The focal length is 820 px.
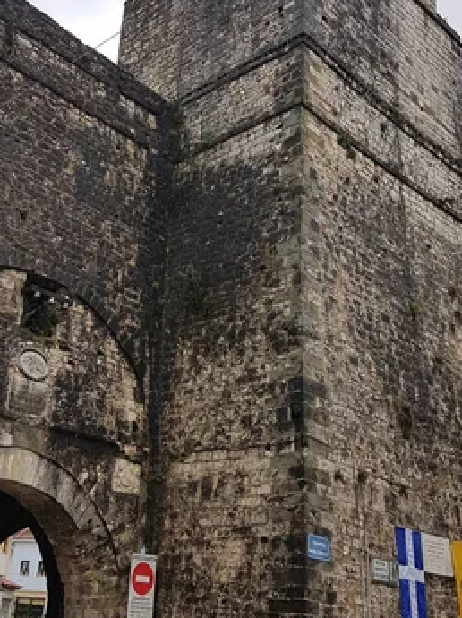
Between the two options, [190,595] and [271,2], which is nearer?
[190,595]

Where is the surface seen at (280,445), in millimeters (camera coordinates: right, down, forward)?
(545, 1507, 9153)

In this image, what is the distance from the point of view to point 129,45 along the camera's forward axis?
13918mm

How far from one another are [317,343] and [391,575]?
9.22 ft

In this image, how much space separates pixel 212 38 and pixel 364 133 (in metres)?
2.83

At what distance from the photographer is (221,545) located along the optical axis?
30.8 ft

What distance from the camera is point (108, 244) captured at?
11.0 metres

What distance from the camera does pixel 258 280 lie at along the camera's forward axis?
1015 cm

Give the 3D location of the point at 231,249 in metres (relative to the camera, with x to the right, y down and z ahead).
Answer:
(0.01, -0.77, 10.67)

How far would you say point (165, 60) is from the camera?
42.9 feet

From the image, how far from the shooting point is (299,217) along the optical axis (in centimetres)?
992

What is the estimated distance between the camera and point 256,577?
8.88m

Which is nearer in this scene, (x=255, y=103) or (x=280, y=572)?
(x=280, y=572)

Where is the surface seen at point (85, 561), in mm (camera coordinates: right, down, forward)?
(-1766, 3048, 9964)

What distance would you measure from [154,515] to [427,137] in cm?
729

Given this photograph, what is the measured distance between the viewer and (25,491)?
371 inches

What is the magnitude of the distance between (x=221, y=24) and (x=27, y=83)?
339 cm

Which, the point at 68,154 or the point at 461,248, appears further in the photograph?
the point at 461,248

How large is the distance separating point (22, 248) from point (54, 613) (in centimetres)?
474

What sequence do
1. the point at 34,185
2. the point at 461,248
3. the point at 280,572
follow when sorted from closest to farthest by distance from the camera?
the point at 280,572 → the point at 34,185 → the point at 461,248

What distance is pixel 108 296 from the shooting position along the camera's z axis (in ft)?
35.4

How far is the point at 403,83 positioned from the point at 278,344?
225 inches

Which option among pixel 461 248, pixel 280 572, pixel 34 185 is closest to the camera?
pixel 280 572
